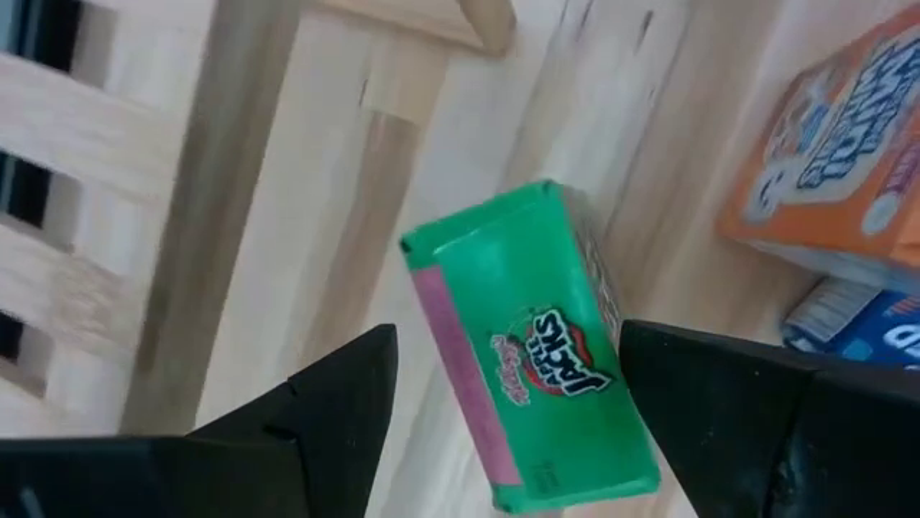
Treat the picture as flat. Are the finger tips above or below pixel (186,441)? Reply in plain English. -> In the picture, the finger tips are above pixel (186,441).
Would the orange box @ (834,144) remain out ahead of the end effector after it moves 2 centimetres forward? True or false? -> true
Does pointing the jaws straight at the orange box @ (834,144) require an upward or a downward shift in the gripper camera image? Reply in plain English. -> Needs to go up.
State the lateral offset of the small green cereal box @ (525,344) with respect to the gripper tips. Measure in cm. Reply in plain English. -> Around 0.4 centimetres to the right.
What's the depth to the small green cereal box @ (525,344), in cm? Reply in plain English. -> The camera is 10.5 centimetres from the small green cereal box @ (525,344).
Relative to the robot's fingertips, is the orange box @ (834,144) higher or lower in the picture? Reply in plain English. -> In the picture, the orange box @ (834,144) appears higher than the robot's fingertips.
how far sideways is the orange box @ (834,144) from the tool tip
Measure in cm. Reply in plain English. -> From here, 9.4 centimetres to the right.
